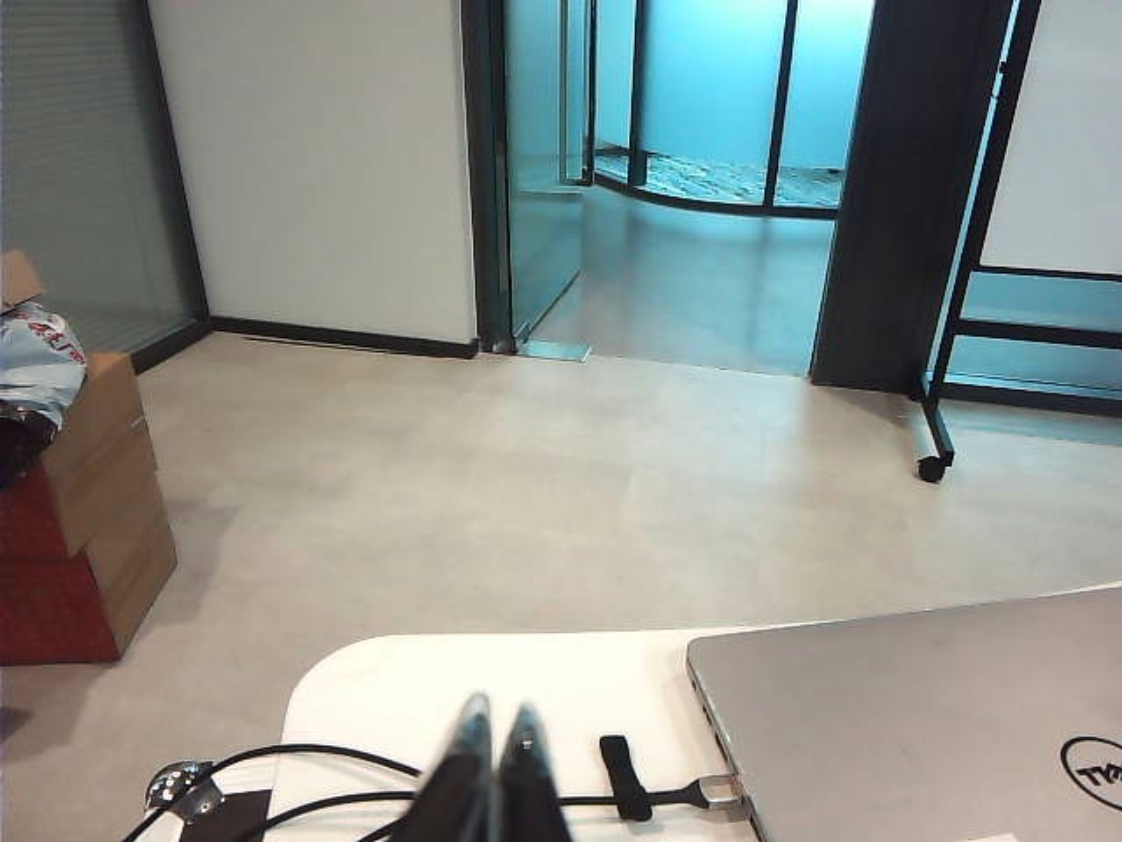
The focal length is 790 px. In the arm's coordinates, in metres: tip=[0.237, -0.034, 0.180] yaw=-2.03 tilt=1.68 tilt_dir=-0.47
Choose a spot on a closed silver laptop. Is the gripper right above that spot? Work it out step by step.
Closed silver laptop: at (930, 704)
Going straight down, the gripper lands: below the picture
Error right in the picture ≈ 0.179 m
Error up in the picture ≈ 0.232 m
Picture right, in the arm's axes = (cos(yaw), sin(yaw)) = (cos(-2.03), sin(-2.03)) = (-0.443, -0.896)
Picture up, in the arm's axes = (-sin(yaw), cos(yaw)) = (0.896, -0.443)
Move = error right × picture right + error up × picture up = 0.179 × (-0.443, -0.896) + 0.232 × (0.896, -0.443) = (0.129, -0.263) m
New position = tip + move = (0.237, -0.034) + (0.129, -0.263) = (0.366, -0.297) m
Length of the move = √(0.129² + (-0.263)²) = 0.293 m
Lined up (within 0.02 m)? 0.293 ≥ 0.02, so no
